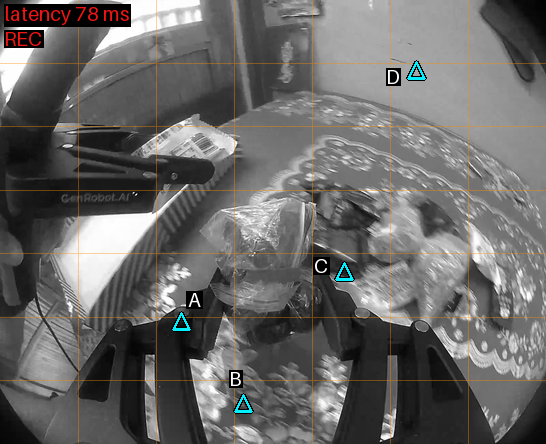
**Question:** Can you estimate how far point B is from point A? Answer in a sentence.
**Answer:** A string stretched from point A to point B would measure 11.5cm.

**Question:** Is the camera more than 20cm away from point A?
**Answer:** No

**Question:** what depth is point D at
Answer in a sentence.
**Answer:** In camera coordinates, point D has a depth of 35.5cm.

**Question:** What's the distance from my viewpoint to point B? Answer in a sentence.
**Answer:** In camera coordinates, point B has a depth of 11.8cm.

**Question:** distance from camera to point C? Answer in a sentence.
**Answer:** In this image, the depth of point C is roughly 17.7cm.

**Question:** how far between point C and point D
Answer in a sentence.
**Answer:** Point C and point D sit about 59.9cm from each other.

